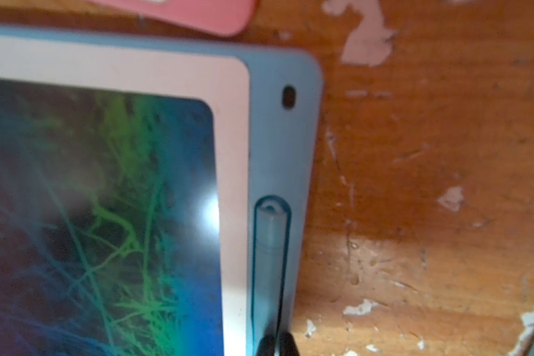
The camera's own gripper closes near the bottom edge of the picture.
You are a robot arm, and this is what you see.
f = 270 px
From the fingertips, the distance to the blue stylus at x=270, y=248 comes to 0.040m.
